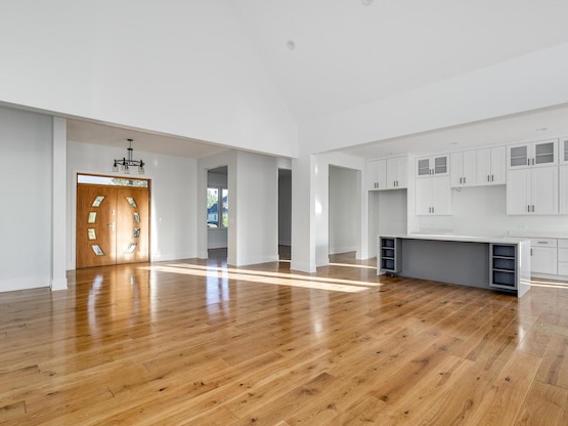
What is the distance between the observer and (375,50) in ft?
15.0

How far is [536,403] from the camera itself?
202 centimetres

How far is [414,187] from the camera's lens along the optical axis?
778 cm

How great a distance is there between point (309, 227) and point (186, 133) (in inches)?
124

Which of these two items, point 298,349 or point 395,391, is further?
point 298,349

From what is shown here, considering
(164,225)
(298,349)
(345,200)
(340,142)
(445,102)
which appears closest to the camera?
(298,349)

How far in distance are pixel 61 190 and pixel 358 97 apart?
515 cm

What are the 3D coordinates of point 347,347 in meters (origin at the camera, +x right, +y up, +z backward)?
(0.56, -1.20, -2.80)

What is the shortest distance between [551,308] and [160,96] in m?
6.00

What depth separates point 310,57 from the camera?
521cm

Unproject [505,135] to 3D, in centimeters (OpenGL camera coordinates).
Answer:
(416, 146, -601)

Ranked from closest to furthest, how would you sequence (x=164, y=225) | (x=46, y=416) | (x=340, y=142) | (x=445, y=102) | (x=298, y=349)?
1. (x=46, y=416)
2. (x=298, y=349)
3. (x=445, y=102)
4. (x=340, y=142)
5. (x=164, y=225)

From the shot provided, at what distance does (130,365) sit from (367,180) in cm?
723

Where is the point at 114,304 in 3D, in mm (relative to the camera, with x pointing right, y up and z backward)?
(-2269, -1220, -4058)

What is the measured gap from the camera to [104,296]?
447 cm

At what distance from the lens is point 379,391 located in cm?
211

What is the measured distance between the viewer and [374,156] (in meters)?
8.03

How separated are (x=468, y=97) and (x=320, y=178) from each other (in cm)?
328

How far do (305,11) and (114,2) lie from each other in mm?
2619

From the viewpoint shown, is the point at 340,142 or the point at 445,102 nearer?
the point at 445,102

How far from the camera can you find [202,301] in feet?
14.0

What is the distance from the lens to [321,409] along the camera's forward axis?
1902 millimetres

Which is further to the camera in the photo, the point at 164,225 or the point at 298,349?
the point at 164,225
